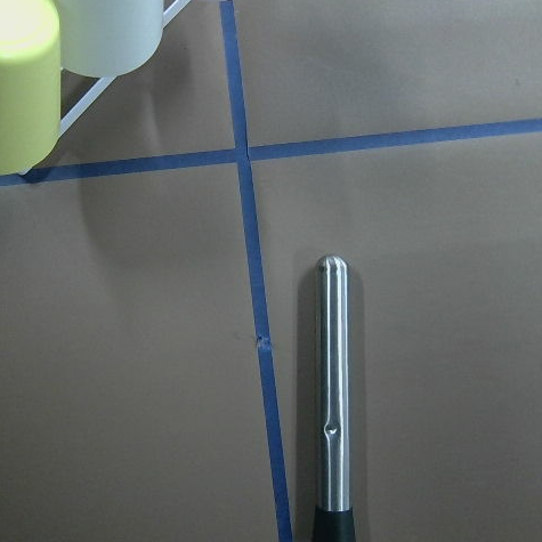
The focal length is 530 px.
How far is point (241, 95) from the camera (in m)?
0.375
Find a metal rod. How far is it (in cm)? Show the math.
Location: (334, 474)
Endpoints: (332, 256), (334, 511)
Size in pixels = √((334 − 332)² + (511 − 256)²) = 255 px
Actual size ≈ 17.3 cm
Distance from the camera = focal length × actual size / size in pixels = 530 × 17.3 / 255 = 36.0 cm
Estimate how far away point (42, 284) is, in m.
0.369
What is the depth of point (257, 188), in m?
0.376
